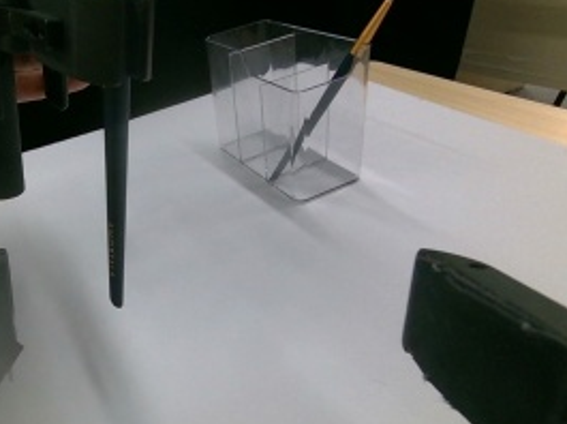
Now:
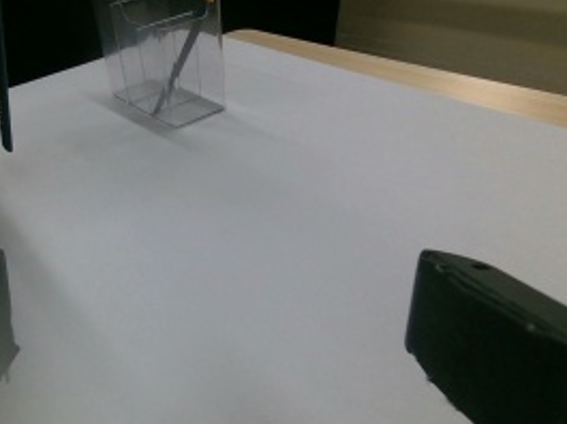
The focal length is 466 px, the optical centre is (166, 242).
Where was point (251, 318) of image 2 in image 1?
out of view
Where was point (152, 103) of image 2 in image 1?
[271, 166]
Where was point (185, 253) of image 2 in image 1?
[318, 401]
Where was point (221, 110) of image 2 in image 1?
[354, 181]
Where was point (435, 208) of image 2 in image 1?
out of view
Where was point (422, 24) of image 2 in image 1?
out of view
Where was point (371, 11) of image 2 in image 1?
[506, 25]
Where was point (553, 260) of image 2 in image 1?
out of view
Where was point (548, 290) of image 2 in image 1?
out of view
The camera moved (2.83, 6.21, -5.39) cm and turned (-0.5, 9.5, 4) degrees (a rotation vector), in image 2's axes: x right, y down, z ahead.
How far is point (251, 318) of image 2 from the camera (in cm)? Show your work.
Match in image 1: out of view, so can't triangulate
Depth ≈ 23.3 cm
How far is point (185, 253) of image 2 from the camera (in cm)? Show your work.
Match in image 1: (318, 401)
Lens distortion: small
With the camera's turn undone = (318, 401) rotated by (0.5, -9.5, -4) degrees = (246, 382)
Disparity in y = 382 − 253 = 129 px
Pixels from centre = 382 − 242 = 140 px
Depth = (focal length × move down − pixels from centre × move ahead) / disparity = (466 × 6.21 − 140 × (-5.39)) / 129 = (2893.86 − (-754.6)) / 129 = 3648.46 / 129 = 28.3 cm
